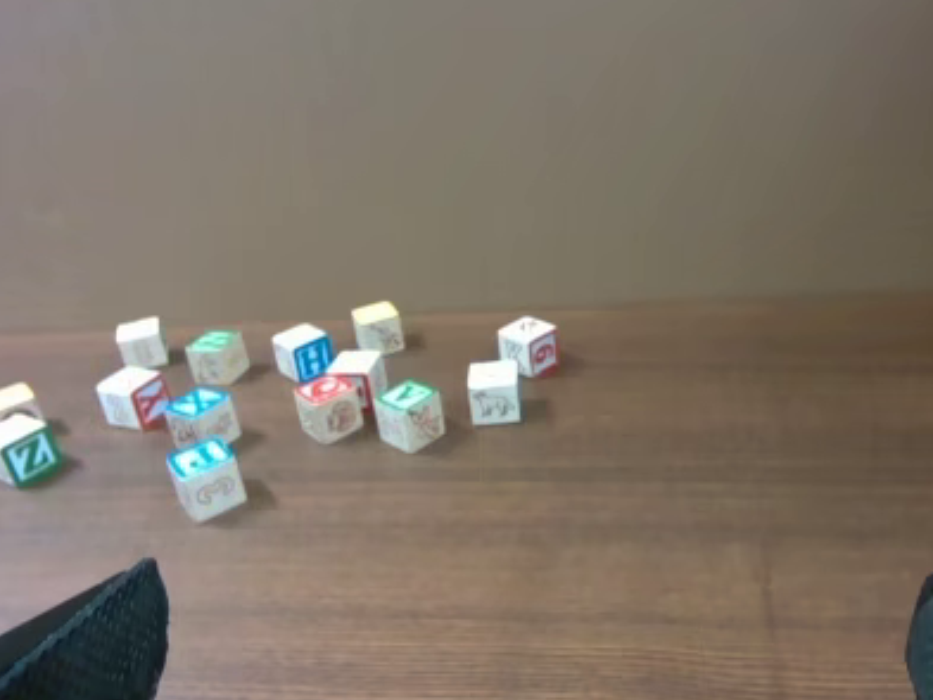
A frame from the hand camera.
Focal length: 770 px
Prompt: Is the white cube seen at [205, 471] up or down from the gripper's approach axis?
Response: down

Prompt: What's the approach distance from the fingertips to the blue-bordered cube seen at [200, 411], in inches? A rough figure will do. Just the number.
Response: 13

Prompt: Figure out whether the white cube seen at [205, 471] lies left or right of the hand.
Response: left

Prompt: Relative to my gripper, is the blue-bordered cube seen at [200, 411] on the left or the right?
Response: left

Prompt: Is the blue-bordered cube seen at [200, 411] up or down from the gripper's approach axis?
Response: down

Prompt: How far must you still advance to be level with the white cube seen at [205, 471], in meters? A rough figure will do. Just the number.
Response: 0.27

